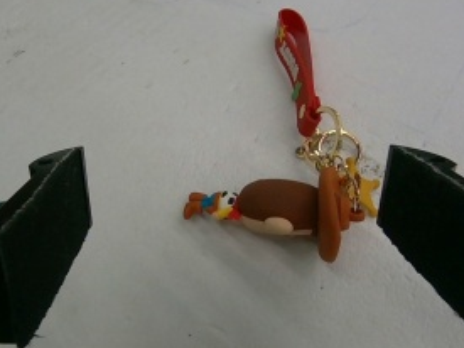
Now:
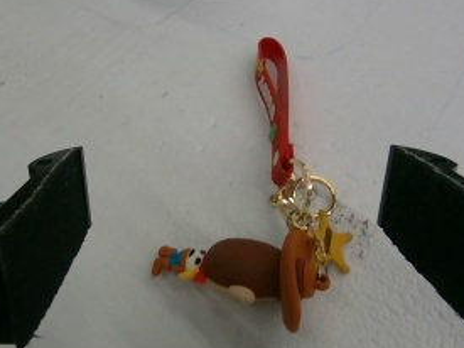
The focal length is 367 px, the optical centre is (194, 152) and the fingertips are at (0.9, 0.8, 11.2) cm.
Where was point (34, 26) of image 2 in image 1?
[53, 2]
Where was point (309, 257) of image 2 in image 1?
[343, 194]
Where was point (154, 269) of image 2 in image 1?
[185, 212]
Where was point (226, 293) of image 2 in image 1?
[263, 226]
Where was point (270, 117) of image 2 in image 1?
[293, 78]
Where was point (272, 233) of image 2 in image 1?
[302, 178]
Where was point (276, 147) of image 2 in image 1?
[302, 102]
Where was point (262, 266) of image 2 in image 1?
[298, 200]
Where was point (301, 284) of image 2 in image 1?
[339, 214]
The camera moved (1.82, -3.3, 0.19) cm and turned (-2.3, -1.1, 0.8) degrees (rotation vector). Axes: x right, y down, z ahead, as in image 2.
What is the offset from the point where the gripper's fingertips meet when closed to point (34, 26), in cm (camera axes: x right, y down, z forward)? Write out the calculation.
In image 1: (53, 2)
Lens distortion: small
Corrected for the turn = (53, 2) rotated by (2.3, 1.1, -0.8) degrees = (56, -12)
Disparity in y = -12 − 26 = -38 px
Pixels from centre = -12 − 152 = -164 px
Depth = (focal length × move down − pixels from centre × move ahead) / disparity = (367 × (-3.3) − (-164) × 0.19) / (-38) = (-1211.1 − (-31.16)) / (-38) = -1179.94 / (-38) = 31.1 cm
Right of the camera = (x − centre x) × depth / focal length = (34 − 194) × 31.1 / 367 = -13.6 cm
Down from the camera = (y − centre y) × depth / focal length = (26 − 152) × 31.1 / 367 = -10.7 cm
Offset = (right, down, depth) − fingertips = (-13.6, -10.7, 31.1) − (0.9, 0.8, 11.2) = (-14.5, -11.5, 19.9) cm
If I closed now, would that point be between the fingertips? no
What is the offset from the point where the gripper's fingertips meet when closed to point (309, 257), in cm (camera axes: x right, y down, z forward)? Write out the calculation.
In image 1: (343, 194)
Lens distortion: small
Corrected for the turn = (343, 194) rotated by (2.3, 1.1, -0.8) degrees = (351, 177)
Disparity in y = 177 − 257 = -80 px
Pixels from centre = 177 − 152 = 25 px
Depth = (focal length × move down − pixels from centre × move ahead) / disparity = (367 × (-3.3) − 25 × 0.19) / (-80) = (-1211.1 − 4.75) / (-80) = -1215.85 / (-80) = 15.2 cm
Right of the camera = (x − centre x) × depth / focal length = (309 − 194) × 15.2 / 367 = 4.8 cm
Down from the camera = (y − centre y) × depth / focal length = (257 − 152) × 15.2 / 367 = 4.3 cm
Offset = (right, down, depth) − fingertips = (4.8, 4.3, 15.2) − (0.9, 0.8, 11.2) = (3.9, 3.5, 4.0) cm
If I closed now, would that point be between the fingertips? no
